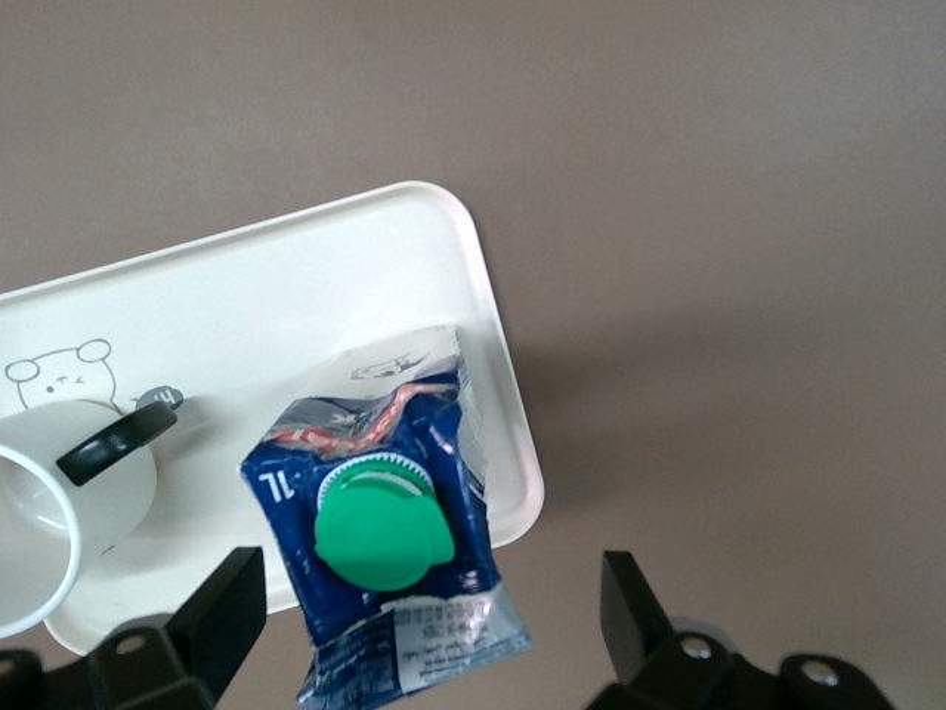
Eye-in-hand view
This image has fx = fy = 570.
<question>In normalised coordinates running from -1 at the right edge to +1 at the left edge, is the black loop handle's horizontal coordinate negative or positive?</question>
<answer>positive</answer>
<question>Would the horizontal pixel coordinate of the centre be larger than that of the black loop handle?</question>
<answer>yes</answer>
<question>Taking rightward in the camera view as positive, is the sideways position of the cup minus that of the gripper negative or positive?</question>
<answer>negative</answer>
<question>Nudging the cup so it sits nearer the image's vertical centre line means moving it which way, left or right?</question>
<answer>right</answer>
